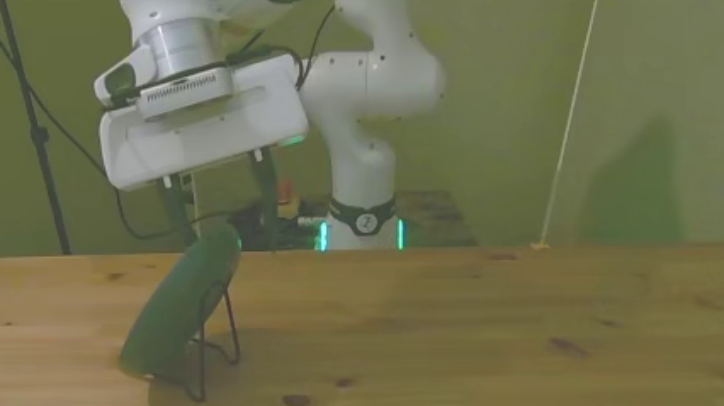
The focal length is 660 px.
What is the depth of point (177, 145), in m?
0.625
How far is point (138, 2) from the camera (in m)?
0.603
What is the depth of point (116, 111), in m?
0.621
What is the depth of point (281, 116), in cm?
61.6
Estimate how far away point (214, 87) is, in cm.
61.8
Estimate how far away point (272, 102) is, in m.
0.616
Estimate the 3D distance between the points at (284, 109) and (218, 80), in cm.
6.8
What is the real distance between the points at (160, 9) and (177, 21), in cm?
1.9
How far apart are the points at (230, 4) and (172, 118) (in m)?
0.128
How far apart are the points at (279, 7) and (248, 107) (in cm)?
11.1
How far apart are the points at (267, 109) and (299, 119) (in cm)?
3.2
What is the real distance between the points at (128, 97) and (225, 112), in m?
0.091
